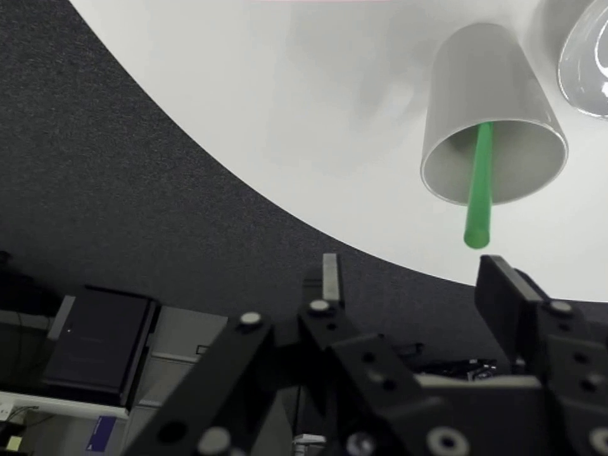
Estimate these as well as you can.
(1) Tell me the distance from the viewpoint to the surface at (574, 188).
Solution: About 1.4 ft
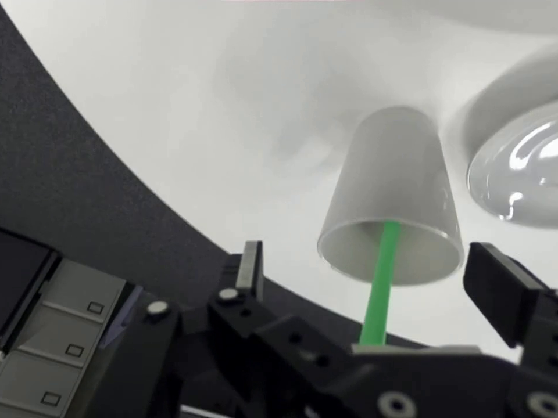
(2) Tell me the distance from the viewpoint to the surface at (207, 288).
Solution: About 9.2 ft
